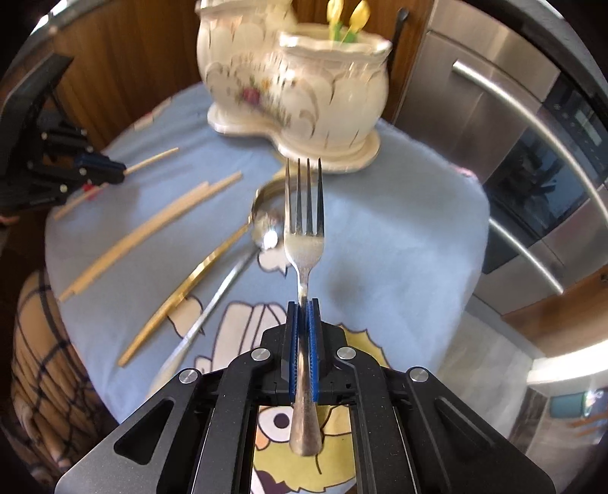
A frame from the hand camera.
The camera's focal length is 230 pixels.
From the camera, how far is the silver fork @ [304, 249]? 12.9 cm
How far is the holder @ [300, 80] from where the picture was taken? 11.9 cm
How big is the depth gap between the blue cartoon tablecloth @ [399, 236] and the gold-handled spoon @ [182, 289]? 3.0 cm
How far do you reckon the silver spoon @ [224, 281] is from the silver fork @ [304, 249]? 6.5 cm
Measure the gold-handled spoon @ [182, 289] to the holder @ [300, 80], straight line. 16.0 cm
